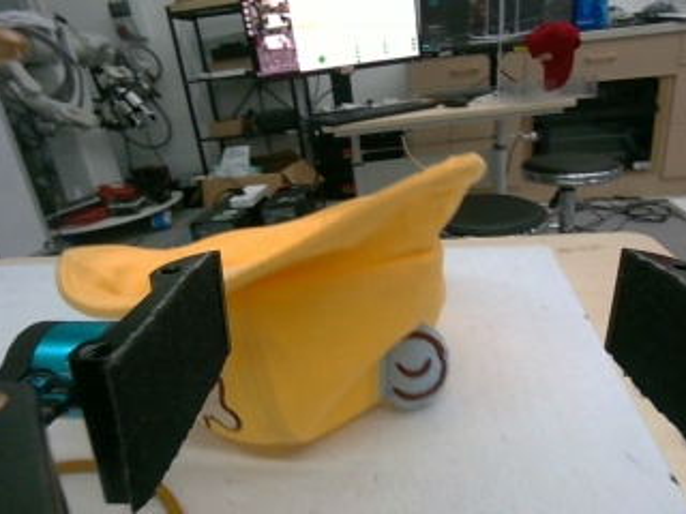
Work out how far pixel 371,356 is from pixel 502,78. I need it in centimeters. Answer: 191.0 centimeters
What distance is the hat near 331,322 from the camera at, in centimeters? Answer: 19.4 centimeters
